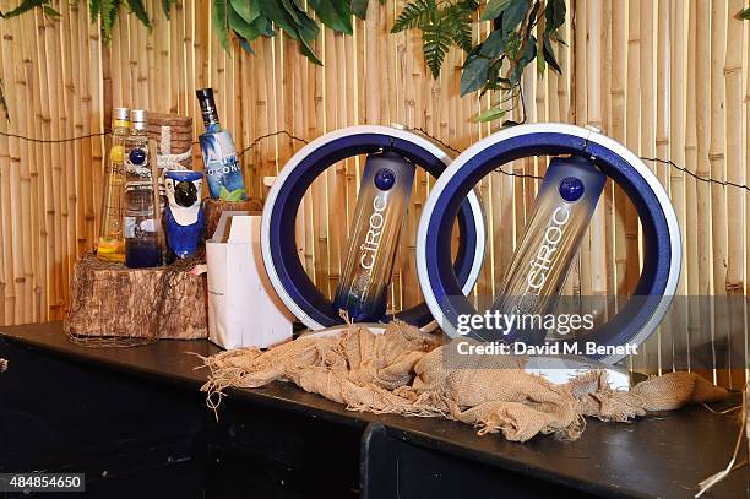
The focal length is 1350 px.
<question>whether the frayed burlap cloth is farther from the viewer than the small blue pot
(Y/N)</question>
<answer>N</answer>
<question>How much deeper does the bottle with orange label at (114, 191) sit in the image than the vodka bottle at (549, 242)?</question>
<answer>0.62 m</answer>
<question>What's the range from the camera to the white paper bag?</question>
<answer>2.77 m</answer>
<question>Find out if the point at (191, 410) is farther than 1 m from the camera
(Y/N)</question>
<answer>Y</answer>
<question>Let me know whether the circular blue display stand at (554, 144) is farther from the camera than 1 m. (Y/N)</question>
<answer>Y</answer>
<question>Tell me how far into the scene the point at (728, 229) sits, measured from the camera.</question>
<answer>2.40 m</answer>
<question>Is the point at (608, 60) nearer than 1 m to the camera or not? (Y/N)</question>
<answer>N</answer>
